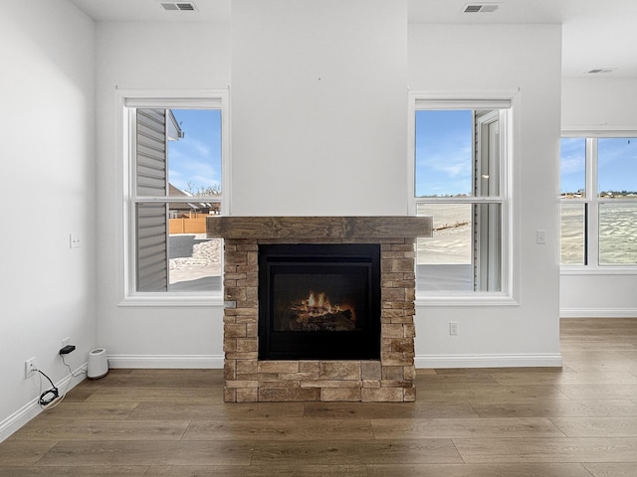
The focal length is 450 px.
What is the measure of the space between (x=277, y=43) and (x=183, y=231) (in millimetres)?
1739

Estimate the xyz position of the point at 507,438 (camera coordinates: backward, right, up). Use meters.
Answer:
(-2.53, 1.05, -1.12)

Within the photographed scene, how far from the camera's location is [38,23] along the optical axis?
9.61 feet

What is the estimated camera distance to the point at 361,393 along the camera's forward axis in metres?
3.06

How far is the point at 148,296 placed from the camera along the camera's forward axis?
3805 mm

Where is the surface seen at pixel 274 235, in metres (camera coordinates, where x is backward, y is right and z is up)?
(-2.97, -0.29, 0.02)

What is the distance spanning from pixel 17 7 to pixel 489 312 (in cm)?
397

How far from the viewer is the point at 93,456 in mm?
2359

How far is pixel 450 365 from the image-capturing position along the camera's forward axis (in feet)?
12.4

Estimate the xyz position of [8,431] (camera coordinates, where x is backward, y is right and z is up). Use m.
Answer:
(-2.60, -1.78, -1.11)

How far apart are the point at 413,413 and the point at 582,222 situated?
4.09 m

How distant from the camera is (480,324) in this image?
381cm

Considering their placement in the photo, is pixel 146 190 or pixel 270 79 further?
pixel 146 190

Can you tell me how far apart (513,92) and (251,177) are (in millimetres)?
2292

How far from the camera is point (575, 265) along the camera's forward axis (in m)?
5.65

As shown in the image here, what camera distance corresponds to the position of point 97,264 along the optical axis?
12.1 feet

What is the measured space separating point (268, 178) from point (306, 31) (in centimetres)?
105

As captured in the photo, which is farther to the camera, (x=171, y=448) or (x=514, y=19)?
(x=514, y=19)

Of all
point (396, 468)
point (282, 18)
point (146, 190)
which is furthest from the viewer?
point (146, 190)

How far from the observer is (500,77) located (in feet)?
12.3

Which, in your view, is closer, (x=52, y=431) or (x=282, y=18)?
(x=52, y=431)

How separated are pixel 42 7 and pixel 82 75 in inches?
22.0

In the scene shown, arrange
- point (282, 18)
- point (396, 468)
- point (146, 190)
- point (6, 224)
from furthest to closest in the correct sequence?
point (146, 190)
point (282, 18)
point (6, 224)
point (396, 468)
